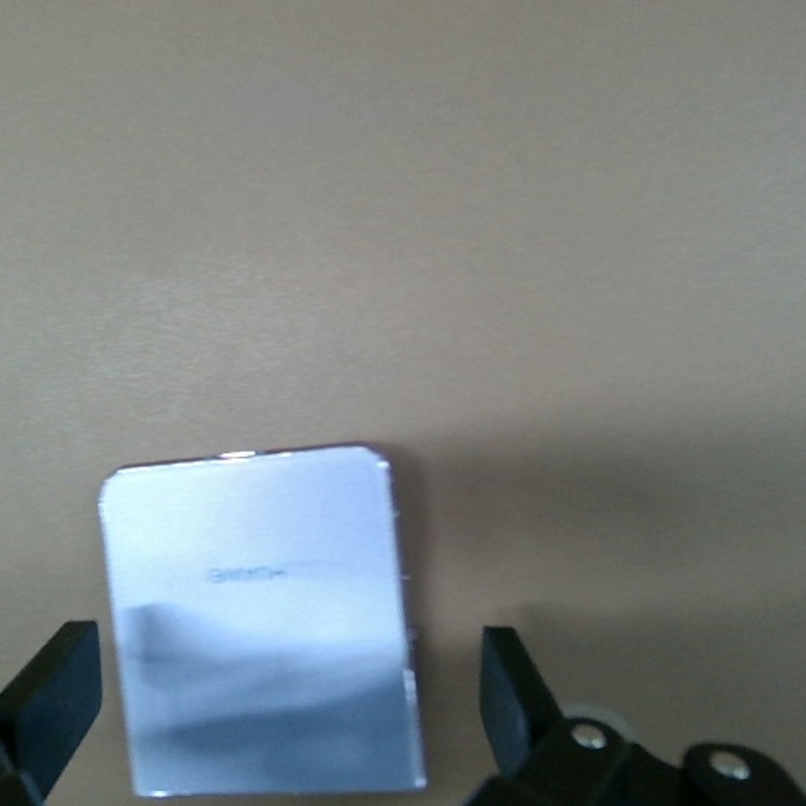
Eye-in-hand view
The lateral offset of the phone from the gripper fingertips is 10 millimeters to the left.
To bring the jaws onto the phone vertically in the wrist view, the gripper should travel 18 millimeters up.
